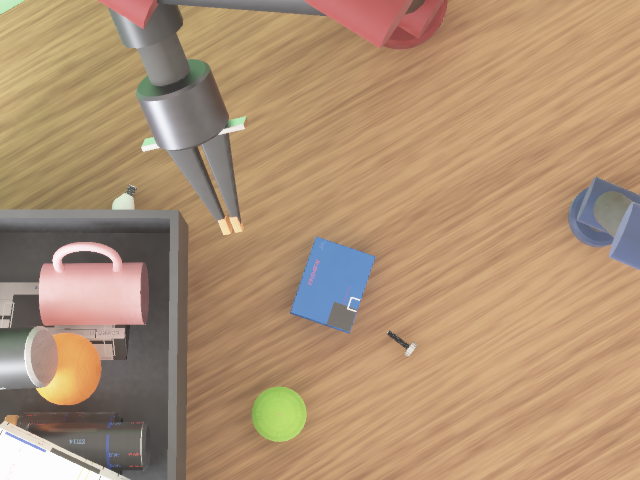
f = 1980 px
### distance camera the can seen at <101, 442>
2.14 m

### Tell me if the box seen at <332, 285> is beyond 5 m from the camera.
no

### I'm checking: the bulb seen at <125, 200> further than 3.7 m from the camera?
no

### In this picture, how far from the camera is the mug seen at <93, 290>?
2.17 m

### At what distance from the camera does the surface at <352, 283> appear?
2.27 m

### Tell me by how much the surface at <514, 65> is farther from the camera than the surface at <149, 72>.
0.39 m

### Tell me how far it is between the box seen at <332, 285> and the can seen at <101, 442>.
0.33 m

### Estimate depth: the surface at <414, 112>.
2.32 m

